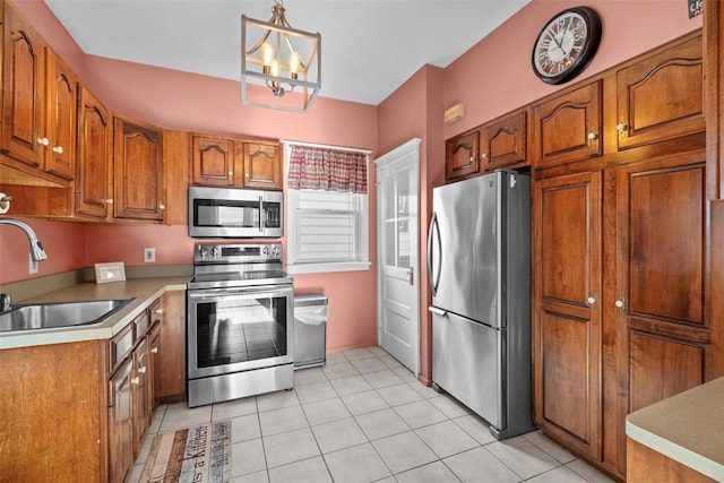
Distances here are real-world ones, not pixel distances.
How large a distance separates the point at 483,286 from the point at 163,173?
2729 mm

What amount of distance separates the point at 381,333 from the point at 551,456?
2.06m

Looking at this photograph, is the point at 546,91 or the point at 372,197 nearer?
the point at 546,91

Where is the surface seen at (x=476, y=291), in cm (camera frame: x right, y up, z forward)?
(80, -35, 230)

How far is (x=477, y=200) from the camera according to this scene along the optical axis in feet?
7.46

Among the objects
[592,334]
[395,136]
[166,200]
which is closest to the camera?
[592,334]

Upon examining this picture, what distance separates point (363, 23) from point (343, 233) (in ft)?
6.65

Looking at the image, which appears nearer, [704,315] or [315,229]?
[704,315]

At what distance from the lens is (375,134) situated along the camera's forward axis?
3.91 m

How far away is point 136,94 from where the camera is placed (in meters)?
2.97

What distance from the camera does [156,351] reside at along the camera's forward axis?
236 centimetres

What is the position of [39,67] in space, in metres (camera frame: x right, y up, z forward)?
(-1.53, 0.82, 1.55)

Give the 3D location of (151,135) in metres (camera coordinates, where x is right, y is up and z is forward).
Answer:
(-1.73, 0.87, 2.70)

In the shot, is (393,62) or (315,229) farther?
(315,229)

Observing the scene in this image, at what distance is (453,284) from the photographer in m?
2.52

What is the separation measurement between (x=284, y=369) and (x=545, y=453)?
196cm

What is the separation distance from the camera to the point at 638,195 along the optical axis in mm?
1641

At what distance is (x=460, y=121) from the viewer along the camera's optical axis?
9.36 feet

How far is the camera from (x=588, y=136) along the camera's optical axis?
1.85m

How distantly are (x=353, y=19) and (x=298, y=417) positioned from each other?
295 cm

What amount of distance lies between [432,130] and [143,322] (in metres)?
2.68

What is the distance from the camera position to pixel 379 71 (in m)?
3.13

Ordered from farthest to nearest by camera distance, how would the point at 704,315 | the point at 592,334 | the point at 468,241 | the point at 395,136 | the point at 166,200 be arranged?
the point at 395,136 > the point at 166,200 > the point at 468,241 > the point at 592,334 > the point at 704,315
